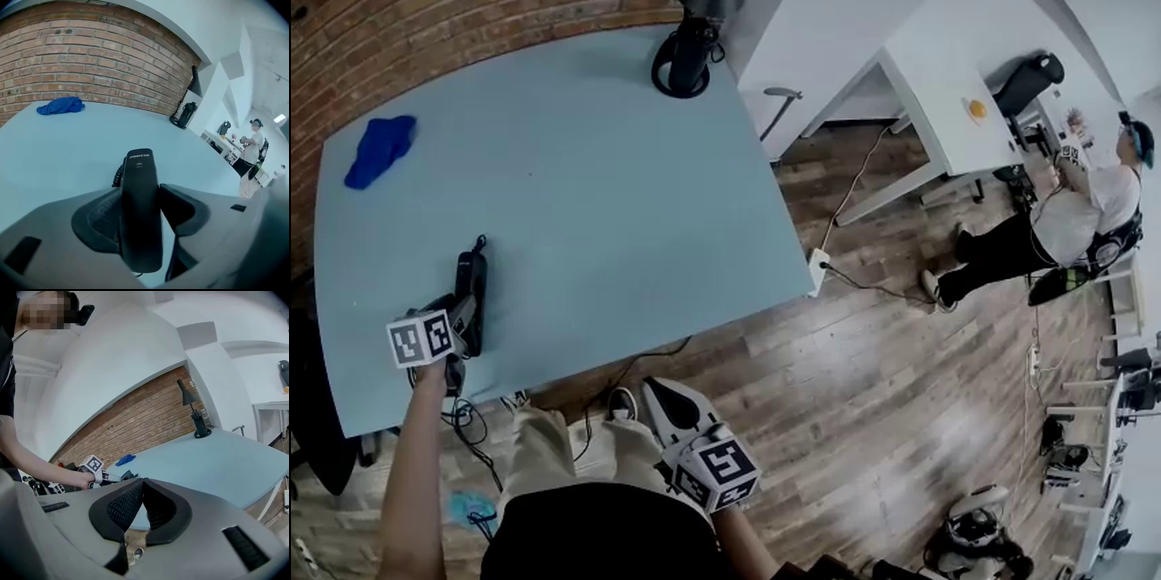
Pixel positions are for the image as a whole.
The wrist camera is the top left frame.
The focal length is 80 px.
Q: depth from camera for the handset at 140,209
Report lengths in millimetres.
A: 78
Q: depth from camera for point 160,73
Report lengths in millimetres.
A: 532
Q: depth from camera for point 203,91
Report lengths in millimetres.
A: 615
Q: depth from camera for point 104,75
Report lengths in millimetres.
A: 404
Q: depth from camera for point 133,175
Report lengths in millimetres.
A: 100
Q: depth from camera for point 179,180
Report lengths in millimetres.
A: 214
